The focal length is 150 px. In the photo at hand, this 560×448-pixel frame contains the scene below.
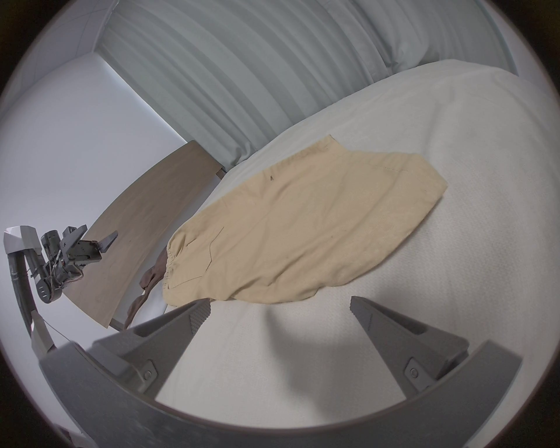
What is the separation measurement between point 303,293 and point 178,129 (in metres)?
1.595

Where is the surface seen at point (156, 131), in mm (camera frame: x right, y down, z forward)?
(-1078, -813, 964)

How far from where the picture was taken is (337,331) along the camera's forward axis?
85 mm

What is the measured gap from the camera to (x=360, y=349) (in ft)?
0.225

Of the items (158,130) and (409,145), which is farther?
(158,130)

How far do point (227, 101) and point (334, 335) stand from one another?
4.465 ft

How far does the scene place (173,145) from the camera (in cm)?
108.1

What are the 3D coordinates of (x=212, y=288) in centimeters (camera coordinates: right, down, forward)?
(-8.4, 8.1, 17.3)

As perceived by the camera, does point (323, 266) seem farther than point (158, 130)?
No

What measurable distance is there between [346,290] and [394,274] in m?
0.036

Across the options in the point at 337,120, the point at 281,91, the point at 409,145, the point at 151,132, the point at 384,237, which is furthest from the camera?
the point at 151,132

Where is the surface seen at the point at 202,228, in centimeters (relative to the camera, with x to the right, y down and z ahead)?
(-17.4, 1.0, 32.0)

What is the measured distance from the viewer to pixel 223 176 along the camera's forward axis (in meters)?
1.345

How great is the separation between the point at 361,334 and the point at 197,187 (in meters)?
1.311

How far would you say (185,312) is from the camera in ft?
0.213

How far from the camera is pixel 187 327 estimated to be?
6.2cm

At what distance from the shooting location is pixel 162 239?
0.826 metres

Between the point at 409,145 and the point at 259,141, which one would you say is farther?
the point at 259,141

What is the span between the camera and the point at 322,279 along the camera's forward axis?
108mm

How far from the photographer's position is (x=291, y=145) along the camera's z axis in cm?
52.8

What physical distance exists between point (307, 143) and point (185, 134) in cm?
128.4

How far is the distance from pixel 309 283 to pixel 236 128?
4.339ft

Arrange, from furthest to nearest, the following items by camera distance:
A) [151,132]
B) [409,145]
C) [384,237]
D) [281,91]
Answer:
[151,132] → [281,91] → [409,145] → [384,237]
